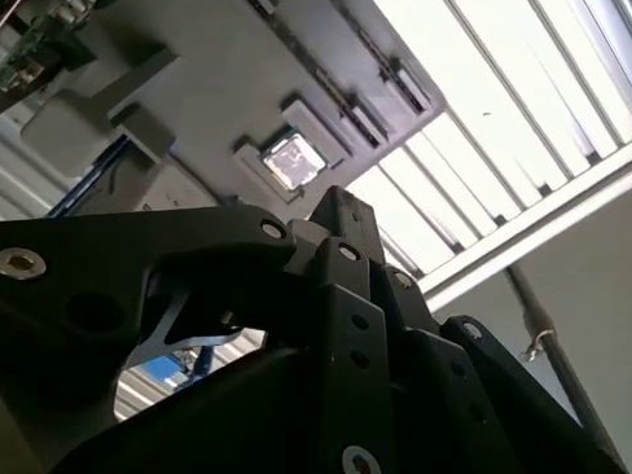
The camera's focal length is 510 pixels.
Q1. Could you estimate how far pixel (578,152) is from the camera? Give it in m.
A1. Looks like 0.366 metres.

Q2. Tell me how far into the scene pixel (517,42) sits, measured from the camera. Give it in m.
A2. 0.328 metres from the camera.

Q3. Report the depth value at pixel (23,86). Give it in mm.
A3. 285 millimetres, roughly.

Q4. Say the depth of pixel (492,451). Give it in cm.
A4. Roughly 7.3 centimetres.

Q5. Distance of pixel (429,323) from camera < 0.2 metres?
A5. yes

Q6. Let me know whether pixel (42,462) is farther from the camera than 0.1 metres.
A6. no

